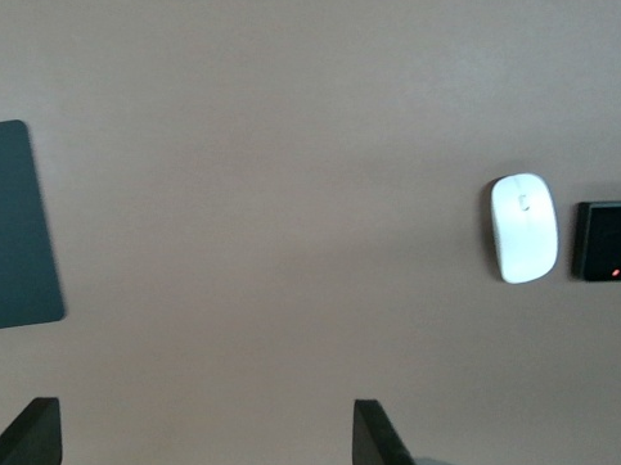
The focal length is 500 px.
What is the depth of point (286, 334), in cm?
52.9
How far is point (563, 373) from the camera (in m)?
0.546
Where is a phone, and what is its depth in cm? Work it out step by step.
Position in the image: (610, 242)
Edge pixels: (608, 202), (608, 281)
Size in the image = 281 − 202 = 79 px
Physical size ≈ 8.4 cm
Depth = focal length × physical size ÷ size in the image = 500 × 8.4 ÷ 79 = 53.2 cm
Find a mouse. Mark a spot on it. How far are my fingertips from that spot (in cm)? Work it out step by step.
Where the fingertips would meet: pixel (206, 426), depth ≈ 16.4 cm
Mouse: pixel (523, 229), depth ≈ 48.4 cm
Ahead = object depth − fingertip depth = 48.4 − 16.4 = 32.0 cm
Right of the fingertips ≈ 29.0 cm
Down from the fingertips ≈ -7.1 cm
Total distance = √(ahead² + right² + down²) = √(32.0² + 29.0² + (-7.1)²) = 43.8 cm
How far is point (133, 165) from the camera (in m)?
0.492
